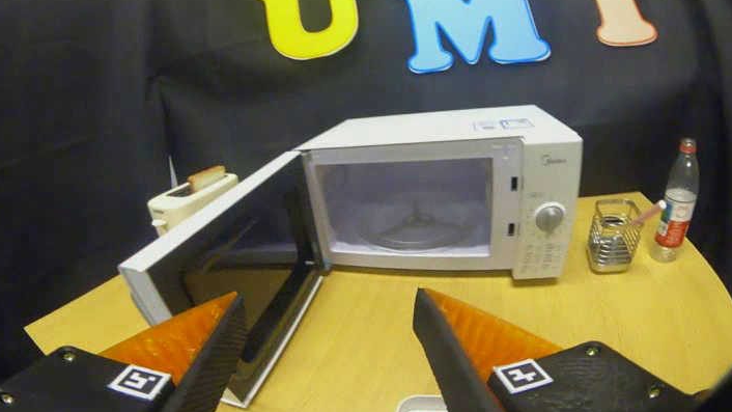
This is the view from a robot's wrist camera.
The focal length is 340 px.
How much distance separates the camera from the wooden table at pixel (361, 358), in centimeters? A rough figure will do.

approximately 39 cm

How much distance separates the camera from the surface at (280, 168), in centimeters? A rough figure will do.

approximately 42 cm

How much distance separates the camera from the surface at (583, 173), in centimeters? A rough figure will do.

approximately 68 cm

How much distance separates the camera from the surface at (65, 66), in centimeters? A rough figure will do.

approximately 59 cm

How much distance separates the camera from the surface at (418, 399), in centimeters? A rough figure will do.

approximately 27 cm

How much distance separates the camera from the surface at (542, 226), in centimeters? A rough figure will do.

approximately 40 cm

